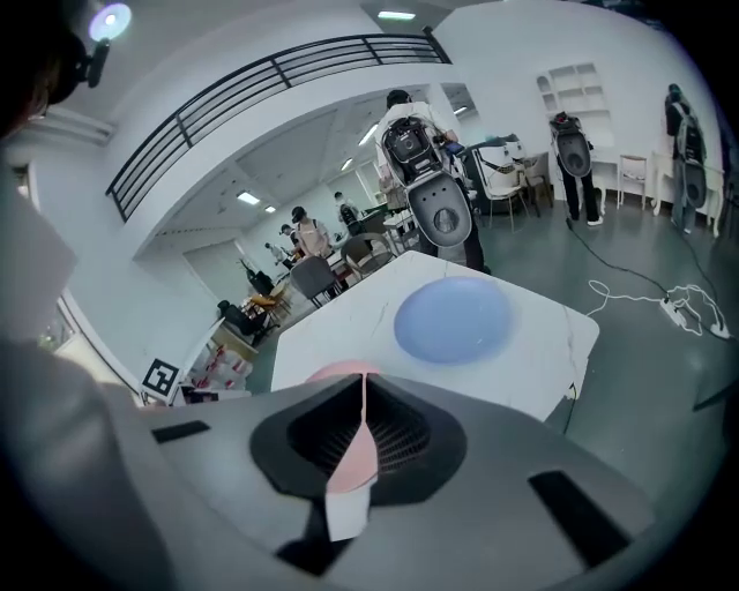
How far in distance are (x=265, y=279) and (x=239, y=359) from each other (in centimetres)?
360.0

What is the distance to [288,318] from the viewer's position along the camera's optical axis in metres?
3.554

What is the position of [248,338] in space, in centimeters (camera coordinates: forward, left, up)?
(329.6, 259.4, -104.5)

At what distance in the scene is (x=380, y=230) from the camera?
468.8 centimetres

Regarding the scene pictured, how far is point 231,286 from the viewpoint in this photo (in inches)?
154.10

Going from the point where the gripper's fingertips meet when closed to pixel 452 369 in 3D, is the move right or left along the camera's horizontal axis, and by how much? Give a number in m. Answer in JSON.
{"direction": "right", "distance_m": 0.161}

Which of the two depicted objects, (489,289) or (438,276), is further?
(438,276)

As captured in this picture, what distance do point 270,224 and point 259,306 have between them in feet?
9.632

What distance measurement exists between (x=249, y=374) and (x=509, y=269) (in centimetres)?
338.9

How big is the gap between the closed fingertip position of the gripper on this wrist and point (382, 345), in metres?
0.323

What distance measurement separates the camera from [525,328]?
0.260 m

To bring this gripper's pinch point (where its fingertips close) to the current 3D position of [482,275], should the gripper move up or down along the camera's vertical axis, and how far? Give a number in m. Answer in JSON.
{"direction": "up", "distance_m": 0.096}

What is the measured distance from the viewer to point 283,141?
2.304 metres

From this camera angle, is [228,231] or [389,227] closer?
[389,227]

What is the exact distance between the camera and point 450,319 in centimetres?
37.9

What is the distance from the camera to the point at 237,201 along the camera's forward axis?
3.325 m

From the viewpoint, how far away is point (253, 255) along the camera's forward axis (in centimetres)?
491.0

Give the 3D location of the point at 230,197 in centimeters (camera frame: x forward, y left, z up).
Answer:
(292.9, 298.0, 201.1)

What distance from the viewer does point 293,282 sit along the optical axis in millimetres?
1683

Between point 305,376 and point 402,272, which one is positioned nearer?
point 305,376

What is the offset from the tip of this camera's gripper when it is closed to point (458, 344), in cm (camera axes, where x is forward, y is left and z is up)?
(21.3, -18.9, -5.5)

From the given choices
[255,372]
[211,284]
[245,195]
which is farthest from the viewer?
[211,284]

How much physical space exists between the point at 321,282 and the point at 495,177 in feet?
8.697

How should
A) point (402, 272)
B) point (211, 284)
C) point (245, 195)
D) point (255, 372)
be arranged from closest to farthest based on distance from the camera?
point (402, 272) → point (255, 372) → point (245, 195) → point (211, 284)

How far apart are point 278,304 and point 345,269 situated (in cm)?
213.5

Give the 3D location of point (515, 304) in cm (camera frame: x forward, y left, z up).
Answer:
(31.2, -31.9, -2.9)

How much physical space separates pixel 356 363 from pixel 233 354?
250.7 cm
